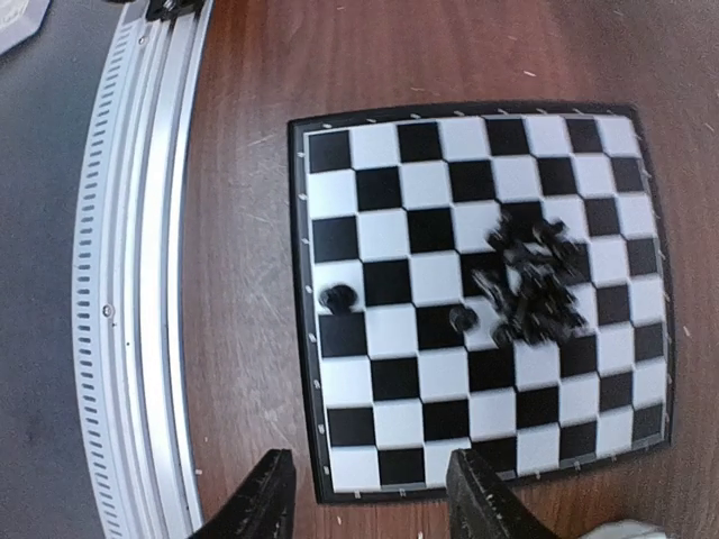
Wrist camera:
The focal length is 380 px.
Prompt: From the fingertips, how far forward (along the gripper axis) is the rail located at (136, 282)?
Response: Approximately 18.8 cm.

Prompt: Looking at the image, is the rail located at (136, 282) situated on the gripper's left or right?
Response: Easy: left.

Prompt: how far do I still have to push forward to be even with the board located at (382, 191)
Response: Roughly 18.8 cm ahead of the tips.

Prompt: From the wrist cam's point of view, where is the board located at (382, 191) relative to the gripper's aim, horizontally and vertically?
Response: Go 0.9 cm to the right and 3.2 cm up.

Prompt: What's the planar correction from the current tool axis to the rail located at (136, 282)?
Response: The sideways and vertical offset from the gripper's axis to the rail located at (136, 282) is 19.4 cm to the left and 3.8 cm down.

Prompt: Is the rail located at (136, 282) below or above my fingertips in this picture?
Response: In the picture, the rail located at (136, 282) is above the fingertips.

